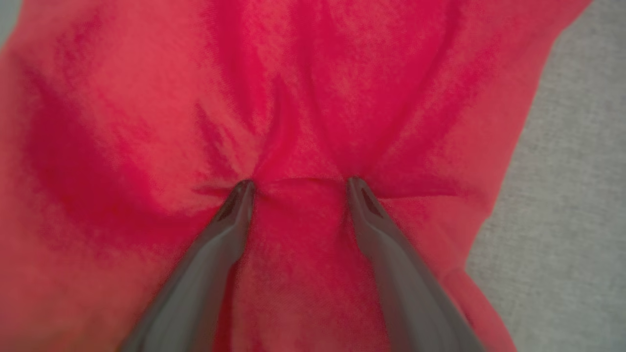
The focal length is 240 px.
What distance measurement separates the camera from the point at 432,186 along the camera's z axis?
0.300ft

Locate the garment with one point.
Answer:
(343, 73)

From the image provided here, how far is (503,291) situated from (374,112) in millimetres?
90

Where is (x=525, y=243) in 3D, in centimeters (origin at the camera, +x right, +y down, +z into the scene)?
(8.3, 2.9, 8.9)

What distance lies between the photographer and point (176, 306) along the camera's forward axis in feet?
0.184

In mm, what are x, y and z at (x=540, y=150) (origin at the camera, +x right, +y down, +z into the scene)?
(84, -7, 83)

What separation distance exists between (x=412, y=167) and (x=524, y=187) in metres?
0.041

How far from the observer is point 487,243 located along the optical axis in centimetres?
9.1

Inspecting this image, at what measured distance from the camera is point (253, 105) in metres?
0.097

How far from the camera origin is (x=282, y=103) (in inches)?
3.79

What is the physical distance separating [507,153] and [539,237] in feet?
0.117

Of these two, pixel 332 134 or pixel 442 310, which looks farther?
pixel 332 134

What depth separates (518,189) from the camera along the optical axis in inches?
3.41

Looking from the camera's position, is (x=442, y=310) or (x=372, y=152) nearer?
(x=442, y=310)

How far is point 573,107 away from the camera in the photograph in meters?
0.080

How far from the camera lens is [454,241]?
8.9cm

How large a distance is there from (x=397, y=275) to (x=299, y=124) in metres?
0.064
